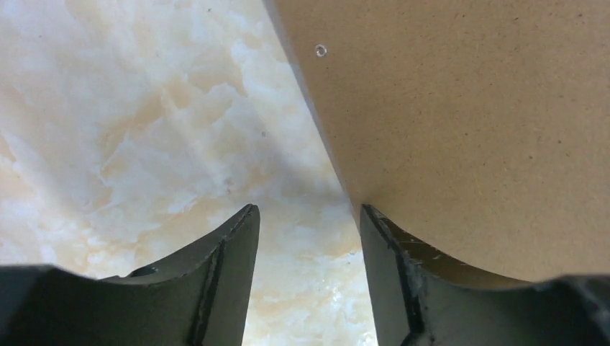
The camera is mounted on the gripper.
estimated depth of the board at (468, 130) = 141 mm.
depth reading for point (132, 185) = 149 mm.
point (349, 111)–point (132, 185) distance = 108 mm.
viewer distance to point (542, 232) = 161 mm.
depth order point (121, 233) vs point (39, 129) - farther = Point (121, 233).
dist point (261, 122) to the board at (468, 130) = 94 mm.
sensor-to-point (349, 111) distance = 137 mm.
